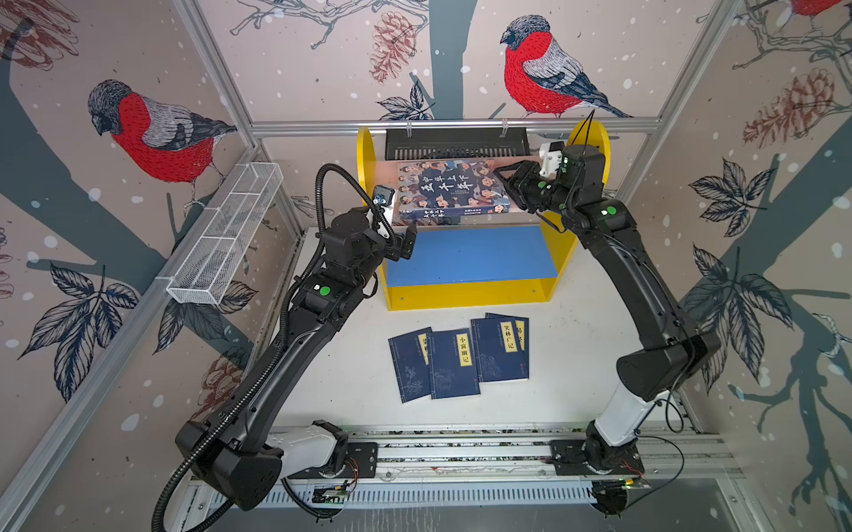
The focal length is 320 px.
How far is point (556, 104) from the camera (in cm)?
92.4
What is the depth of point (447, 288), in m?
1.040
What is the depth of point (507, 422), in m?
0.810
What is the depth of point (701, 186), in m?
0.799
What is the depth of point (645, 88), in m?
0.889
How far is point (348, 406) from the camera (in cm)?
83.2
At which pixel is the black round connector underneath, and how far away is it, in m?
(615, 498), 0.714 m
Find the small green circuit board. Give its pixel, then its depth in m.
(342, 495), 0.708 m
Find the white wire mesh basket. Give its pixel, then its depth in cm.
(213, 262), 73.4 cm
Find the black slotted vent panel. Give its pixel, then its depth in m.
(402, 144), 0.949 m
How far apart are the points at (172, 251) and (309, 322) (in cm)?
46.3
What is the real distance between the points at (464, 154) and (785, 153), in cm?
74.3
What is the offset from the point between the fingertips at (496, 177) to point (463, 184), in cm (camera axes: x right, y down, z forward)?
-7.2, 1.7, 0.0
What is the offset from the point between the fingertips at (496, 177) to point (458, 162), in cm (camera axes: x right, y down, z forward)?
-8.1, -4.7, 5.1
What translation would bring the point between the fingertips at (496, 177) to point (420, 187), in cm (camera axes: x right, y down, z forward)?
-16.8, 2.5, -0.8
